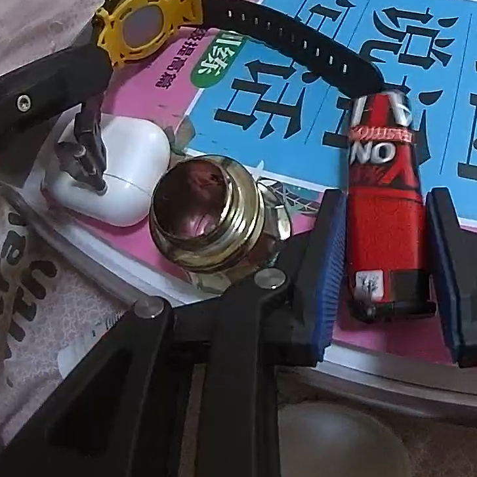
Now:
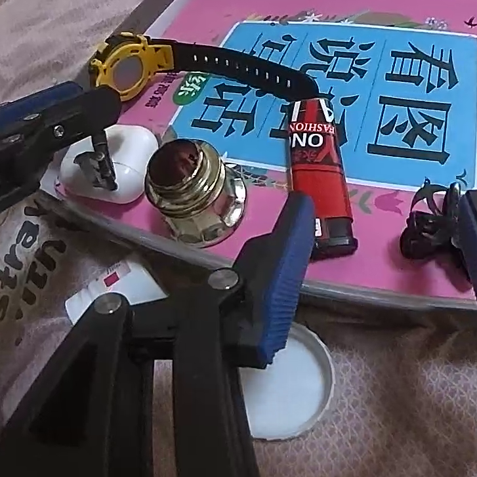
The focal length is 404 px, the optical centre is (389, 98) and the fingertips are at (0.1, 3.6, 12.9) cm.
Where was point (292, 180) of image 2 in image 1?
[352, 210]
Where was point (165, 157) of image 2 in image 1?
[177, 182]
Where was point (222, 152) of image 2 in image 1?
[257, 167]
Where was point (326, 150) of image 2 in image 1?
[398, 167]
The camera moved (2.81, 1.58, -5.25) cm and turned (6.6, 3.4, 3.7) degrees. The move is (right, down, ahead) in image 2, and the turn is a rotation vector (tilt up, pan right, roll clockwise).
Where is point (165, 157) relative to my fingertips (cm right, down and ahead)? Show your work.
Same point in image 1: (177, 182)
Lens distortion: large, but it mostly cancels out here
Without the rotation = (177, 182) rotated by (-6.6, -3.4, -3.7) degrees = (145, 251)
Shift in y = 251 - 157 = 94 px
Pixels from centre = 251 - 98 = 153 px
Depth = (focal length × move down - pixels from centre × move ahead) / shift = (404 × 1.58 - 153 × (-5.25)) / 94 = (638.32 - (-803.25)) / 94 = 1441.57 / 94 = 15.3 cm
Right of the camera ≈ -9.7 cm
Down from the camera ≈ 2.5 cm
From the fingertips = (right, down, depth) - fingertips = (-9.7, 2.5, 15.3) - (0.1, 3.6, 12.9) = (-9.8, -1.1, 2.4) cm
Between the fingers? no
